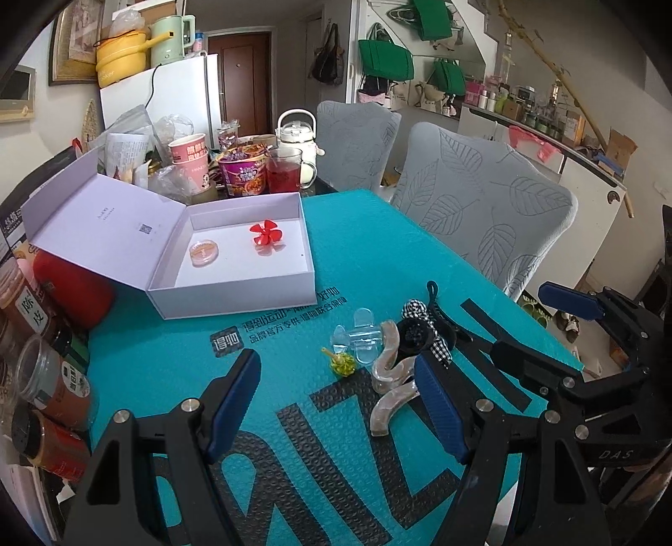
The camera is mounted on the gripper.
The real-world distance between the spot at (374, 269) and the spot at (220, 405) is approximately 34.3 cm.
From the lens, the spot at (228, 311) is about 31.8 cm away.
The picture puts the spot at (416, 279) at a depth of 38.3 cm.
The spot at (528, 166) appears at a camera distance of 41.1 cm.
